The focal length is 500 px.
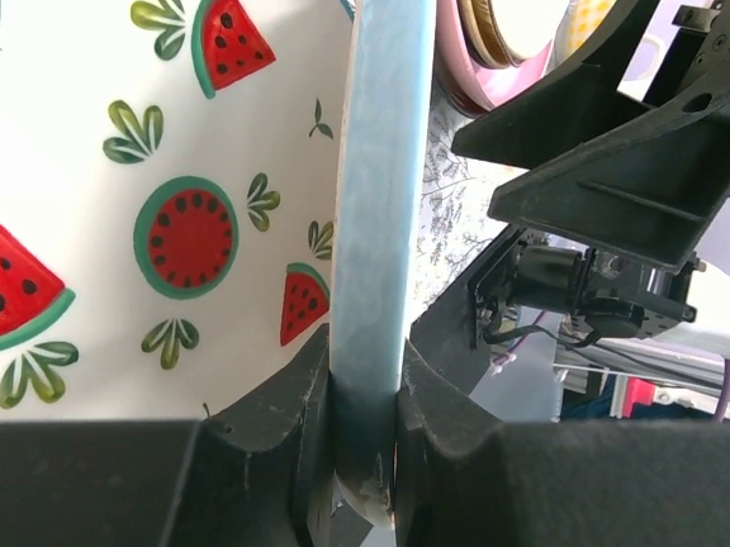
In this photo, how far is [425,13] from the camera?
0.292 feet

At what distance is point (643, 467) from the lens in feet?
0.10

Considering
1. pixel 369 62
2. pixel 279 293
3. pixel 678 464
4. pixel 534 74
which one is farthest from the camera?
pixel 534 74

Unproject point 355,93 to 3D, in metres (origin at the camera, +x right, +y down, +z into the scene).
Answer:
(-0.002, -0.033, 0.091)

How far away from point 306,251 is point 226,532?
0.598 ft

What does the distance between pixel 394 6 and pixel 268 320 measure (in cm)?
14.4

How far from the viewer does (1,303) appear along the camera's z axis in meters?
0.12

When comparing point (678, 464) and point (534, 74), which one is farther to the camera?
point (534, 74)

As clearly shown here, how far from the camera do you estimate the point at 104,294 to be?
14.6cm

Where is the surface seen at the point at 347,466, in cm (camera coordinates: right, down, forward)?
(-0.4, 4.1, 10.5)

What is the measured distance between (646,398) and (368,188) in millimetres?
1458

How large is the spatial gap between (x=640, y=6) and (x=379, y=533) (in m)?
0.36

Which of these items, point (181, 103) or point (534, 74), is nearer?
point (181, 103)

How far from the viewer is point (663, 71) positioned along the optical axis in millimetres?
242

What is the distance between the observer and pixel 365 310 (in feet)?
0.32

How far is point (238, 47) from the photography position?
0.17 metres

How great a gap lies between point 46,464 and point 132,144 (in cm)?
13.3

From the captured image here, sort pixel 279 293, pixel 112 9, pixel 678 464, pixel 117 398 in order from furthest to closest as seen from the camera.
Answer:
pixel 279 293
pixel 117 398
pixel 112 9
pixel 678 464

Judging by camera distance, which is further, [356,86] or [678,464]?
[356,86]

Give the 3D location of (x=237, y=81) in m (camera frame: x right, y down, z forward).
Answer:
(-0.044, -0.067, 0.173)

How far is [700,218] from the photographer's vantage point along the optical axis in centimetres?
19.2

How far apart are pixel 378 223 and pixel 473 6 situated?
18.9 cm

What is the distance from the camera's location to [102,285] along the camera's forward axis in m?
0.14
